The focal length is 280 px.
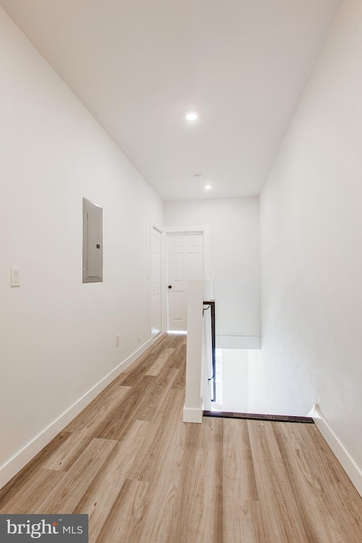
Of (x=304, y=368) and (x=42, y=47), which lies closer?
(x=42, y=47)

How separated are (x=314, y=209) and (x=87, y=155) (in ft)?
6.35

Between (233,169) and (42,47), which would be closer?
(42,47)

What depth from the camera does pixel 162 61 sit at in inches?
77.7

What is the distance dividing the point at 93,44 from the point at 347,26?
4.92 feet

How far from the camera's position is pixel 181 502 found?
4.31ft

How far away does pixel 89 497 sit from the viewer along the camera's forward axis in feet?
4.42

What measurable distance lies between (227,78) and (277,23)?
1.71 ft

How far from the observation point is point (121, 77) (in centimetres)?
212

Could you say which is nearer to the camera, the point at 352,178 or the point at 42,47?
the point at 352,178

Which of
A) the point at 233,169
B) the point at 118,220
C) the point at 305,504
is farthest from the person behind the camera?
the point at 233,169

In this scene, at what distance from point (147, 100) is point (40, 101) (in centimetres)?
92

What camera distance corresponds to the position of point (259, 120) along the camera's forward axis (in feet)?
8.99

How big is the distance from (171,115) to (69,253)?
1599mm

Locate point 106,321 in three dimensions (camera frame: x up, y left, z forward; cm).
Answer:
(-50, 75, 282)

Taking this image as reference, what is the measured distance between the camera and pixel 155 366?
338cm

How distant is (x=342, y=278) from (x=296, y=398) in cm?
153

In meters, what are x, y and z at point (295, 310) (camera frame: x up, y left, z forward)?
(-0.37, -1.08, 2.66)

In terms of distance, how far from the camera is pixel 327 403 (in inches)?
72.1

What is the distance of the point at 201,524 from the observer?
3.95 feet

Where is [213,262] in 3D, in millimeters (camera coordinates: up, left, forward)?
(170, -631, 5449)

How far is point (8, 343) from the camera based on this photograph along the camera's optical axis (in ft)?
5.08

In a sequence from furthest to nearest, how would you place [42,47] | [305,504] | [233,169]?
[233,169] → [42,47] → [305,504]
